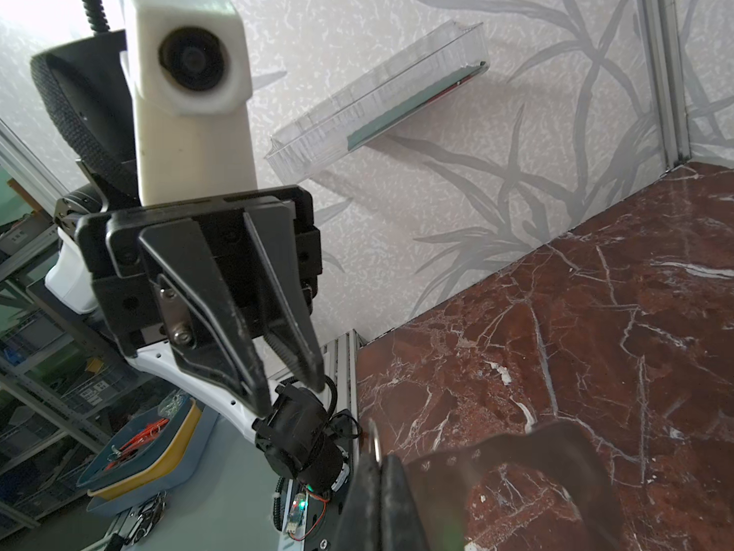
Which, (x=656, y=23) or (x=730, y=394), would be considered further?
(x=656, y=23)

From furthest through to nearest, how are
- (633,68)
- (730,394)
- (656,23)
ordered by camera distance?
(633,68)
(656,23)
(730,394)

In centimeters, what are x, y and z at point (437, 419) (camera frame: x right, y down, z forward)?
(9.9, 19.0, 47.4)

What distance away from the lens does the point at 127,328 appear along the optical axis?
0.156 m

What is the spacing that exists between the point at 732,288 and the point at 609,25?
0.449 m

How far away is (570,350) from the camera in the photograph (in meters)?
0.442

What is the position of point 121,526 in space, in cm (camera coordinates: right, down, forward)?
(-47.4, 45.6, 66.6)

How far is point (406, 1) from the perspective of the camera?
21.19 inches

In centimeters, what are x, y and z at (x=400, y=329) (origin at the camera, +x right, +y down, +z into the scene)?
(6.7, 10.3, 68.0)

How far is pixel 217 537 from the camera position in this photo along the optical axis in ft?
1.721

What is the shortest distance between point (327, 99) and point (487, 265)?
448 mm

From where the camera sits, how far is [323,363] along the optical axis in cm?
11.6

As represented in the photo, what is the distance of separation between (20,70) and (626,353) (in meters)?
0.950

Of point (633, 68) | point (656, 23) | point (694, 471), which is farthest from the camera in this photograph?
point (633, 68)

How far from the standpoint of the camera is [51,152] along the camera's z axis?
1.944 feet

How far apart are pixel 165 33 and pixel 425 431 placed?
476 millimetres

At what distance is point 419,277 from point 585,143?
404 millimetres

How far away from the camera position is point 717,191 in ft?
1.671

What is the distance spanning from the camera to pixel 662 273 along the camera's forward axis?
452 millimetres

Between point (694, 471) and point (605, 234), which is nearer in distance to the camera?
point (694, 471)

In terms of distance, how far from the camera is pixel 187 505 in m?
0.622
